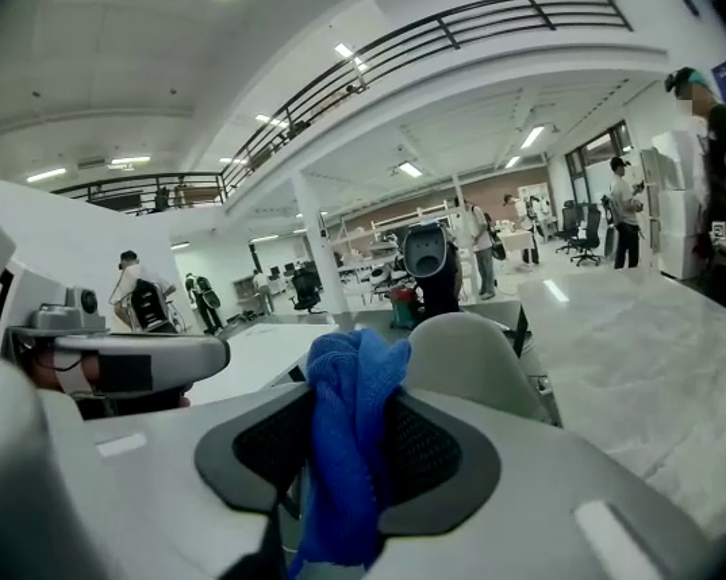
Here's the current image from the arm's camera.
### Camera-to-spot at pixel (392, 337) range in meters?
2.16

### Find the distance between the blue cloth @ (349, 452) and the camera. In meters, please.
0.07

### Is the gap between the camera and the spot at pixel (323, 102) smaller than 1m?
No.

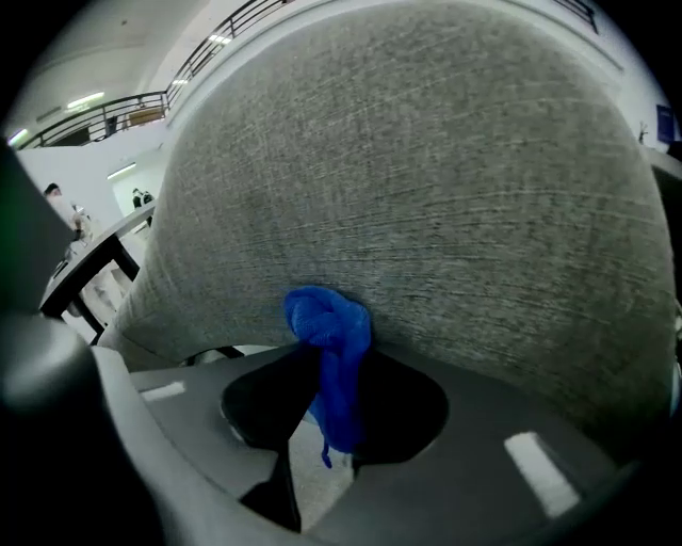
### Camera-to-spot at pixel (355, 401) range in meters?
0.08

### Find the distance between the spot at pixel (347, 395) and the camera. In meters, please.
0.08

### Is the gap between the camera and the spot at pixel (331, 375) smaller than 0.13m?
Yes.

